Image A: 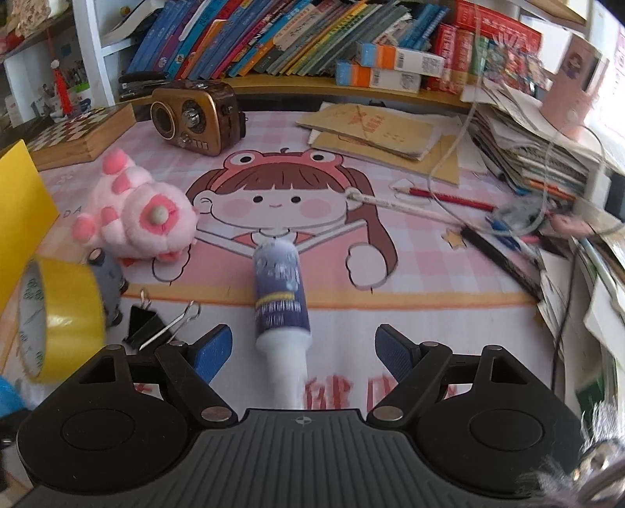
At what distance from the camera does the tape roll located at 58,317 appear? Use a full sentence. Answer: The distance between the camera and the tape roll located at 58,317 comes out to 11.7 centimeters.
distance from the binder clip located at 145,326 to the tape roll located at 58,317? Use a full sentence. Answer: A string stretched from the binder clip located at 145,326 to the tape roll located at 58,317 would measure 5.5 centimeters.
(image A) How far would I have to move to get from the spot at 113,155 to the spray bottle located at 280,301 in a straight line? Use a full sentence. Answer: From the spot at 113,155 to the spray bottle located at 280,301 it is 17.9 centimeters.
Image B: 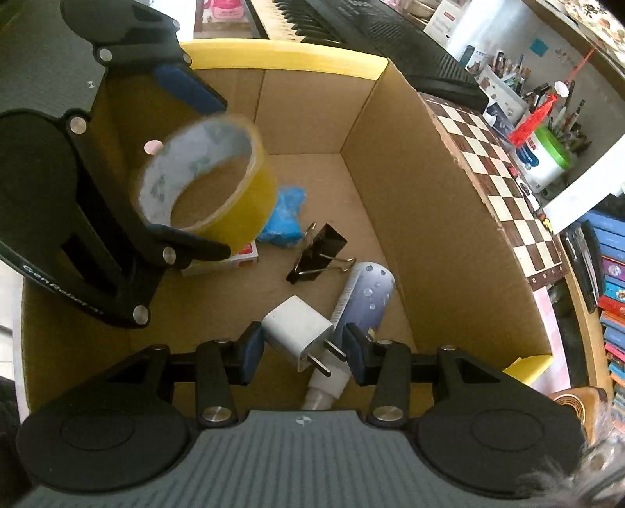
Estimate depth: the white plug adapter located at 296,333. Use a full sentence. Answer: The white plug adapter located at 296,333 has a depth from the camera of 12.9 centimeters.
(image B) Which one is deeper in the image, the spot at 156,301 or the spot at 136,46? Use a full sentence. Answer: Ranking the spot at 136,46 and the spot at 156,301 by depth, the farther comes out as the spot at 156,301.
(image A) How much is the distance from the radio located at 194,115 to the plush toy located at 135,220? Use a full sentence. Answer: A string stretched from the radio located at 194,115 to the plush toy located at 135,220 would measure 17.6 centimeters.
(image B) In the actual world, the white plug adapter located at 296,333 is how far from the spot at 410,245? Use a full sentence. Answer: The straight-line distance between the white plug adapter located at 296,333 and the spot at 410,245 is 11.9 centimeters.
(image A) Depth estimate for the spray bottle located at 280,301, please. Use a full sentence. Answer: Along the camera's viewing axis, the spray bottle located at 280,301 is 16.9 centimeters out.
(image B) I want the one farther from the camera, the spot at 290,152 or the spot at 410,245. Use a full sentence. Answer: In terms of distance to the camera, between the spot at 290,152 and the spot at 410,245 the larger belongs to the spot at 290,152.
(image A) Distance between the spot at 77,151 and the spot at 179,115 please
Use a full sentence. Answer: Going straight from the spot at 77,151 to the spot at 179,115 covers 21.7 centimeters.
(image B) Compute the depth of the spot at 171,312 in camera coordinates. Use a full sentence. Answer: The scene depth at the spot at 171,312 is 18.1 centimeters.
